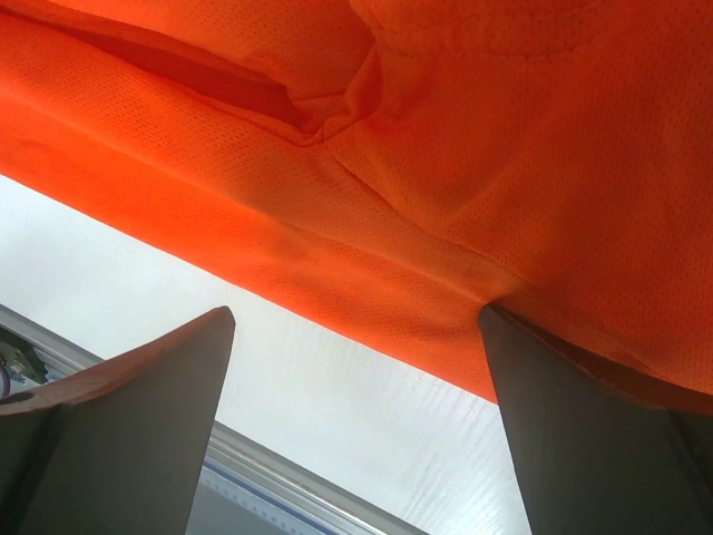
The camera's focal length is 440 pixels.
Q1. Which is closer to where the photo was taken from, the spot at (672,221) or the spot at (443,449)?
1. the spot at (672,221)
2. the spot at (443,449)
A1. 1. the spot at (672,221)

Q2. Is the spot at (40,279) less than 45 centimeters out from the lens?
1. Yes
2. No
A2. 1. Yes

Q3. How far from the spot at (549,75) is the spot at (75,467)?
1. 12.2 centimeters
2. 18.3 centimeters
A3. 1. 12.2 centimeters

